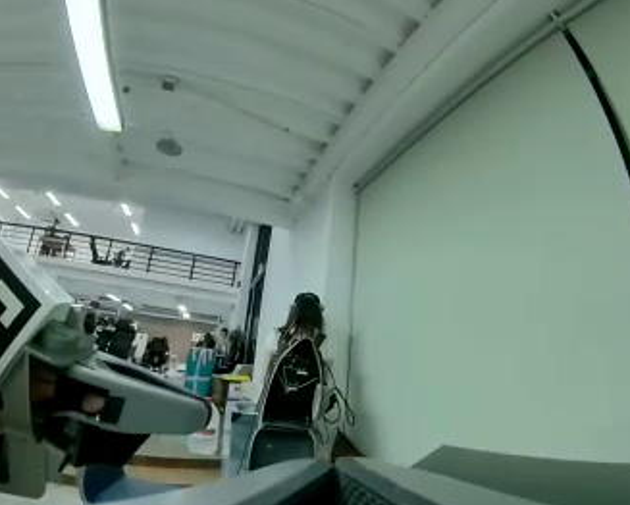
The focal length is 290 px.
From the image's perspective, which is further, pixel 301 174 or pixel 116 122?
pixel 301 174

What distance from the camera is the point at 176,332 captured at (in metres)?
6.626

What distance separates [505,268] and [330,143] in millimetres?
1822

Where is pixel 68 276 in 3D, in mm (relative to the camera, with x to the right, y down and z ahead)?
(-6159, 316, 6165)

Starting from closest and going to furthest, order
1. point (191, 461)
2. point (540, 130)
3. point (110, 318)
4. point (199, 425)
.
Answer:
point (199, 425) < point (540, 130) < point (191, 461) < point (110, 318)

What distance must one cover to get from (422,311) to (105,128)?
7.728 ft

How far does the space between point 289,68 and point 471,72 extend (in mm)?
1083

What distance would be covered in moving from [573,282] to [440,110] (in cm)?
121.6

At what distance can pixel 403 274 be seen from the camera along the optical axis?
5.104 feet

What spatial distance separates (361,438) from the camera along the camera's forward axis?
148.0 centimetres

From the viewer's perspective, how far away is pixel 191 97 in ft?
6.678

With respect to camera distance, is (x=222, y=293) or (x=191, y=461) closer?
(x=191, y=461)

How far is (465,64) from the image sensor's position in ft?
4.173

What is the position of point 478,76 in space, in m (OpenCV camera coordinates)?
(0.792, -0.925, 1.286)

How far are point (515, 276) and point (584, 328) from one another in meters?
0.317

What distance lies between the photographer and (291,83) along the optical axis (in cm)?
192.3

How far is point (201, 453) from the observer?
7.031 ft

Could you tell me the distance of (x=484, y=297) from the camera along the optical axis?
101.4cm

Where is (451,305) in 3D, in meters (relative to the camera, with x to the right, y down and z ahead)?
(0.593, 0.214, 1.164)

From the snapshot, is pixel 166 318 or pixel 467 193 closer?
pixel 467 193

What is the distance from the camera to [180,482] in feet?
5.588

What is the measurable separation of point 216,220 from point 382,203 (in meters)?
6.116

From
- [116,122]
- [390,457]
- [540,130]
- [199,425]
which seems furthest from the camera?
[116,122]
